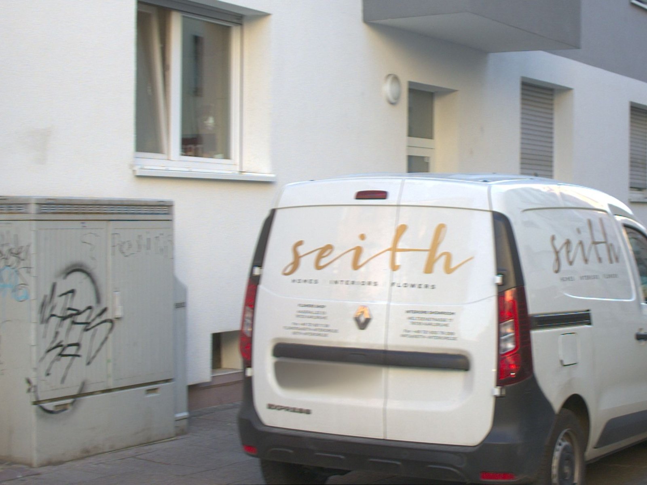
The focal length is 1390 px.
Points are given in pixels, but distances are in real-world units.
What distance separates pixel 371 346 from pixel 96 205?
2.45 metres

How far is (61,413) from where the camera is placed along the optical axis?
8.24 meters

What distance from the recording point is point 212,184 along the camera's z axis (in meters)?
10.3

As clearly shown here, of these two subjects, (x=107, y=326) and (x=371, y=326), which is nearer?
(x=371, y=326)

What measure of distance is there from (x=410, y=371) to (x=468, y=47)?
8.08m

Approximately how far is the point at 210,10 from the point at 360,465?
16.5ft

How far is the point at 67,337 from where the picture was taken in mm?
8280

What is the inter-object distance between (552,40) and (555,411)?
753cm

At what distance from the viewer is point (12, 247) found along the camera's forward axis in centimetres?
814

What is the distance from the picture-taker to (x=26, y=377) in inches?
321

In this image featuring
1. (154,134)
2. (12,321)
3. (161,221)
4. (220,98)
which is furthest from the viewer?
(220,98)

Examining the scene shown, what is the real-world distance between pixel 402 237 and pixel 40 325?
8.00 ft

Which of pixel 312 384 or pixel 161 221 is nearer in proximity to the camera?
pixel 312 384

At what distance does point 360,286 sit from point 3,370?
254cm

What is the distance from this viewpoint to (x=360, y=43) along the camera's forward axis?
12.3 meters

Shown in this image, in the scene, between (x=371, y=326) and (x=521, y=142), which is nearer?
(x=371, y=326)

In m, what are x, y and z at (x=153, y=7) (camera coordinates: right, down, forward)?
(-1.25, -1.71, 10.13)

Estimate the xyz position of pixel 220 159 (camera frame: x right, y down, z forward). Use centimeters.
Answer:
(-85, -69, 1145)

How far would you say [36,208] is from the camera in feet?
26.4

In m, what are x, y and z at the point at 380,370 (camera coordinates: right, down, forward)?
(0.27, 0.61, 6.64)

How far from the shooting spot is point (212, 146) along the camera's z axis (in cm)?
1328

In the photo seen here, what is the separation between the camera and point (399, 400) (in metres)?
6.68

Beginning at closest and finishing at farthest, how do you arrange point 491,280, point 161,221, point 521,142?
point 491,280, point 161,221, point 521,142
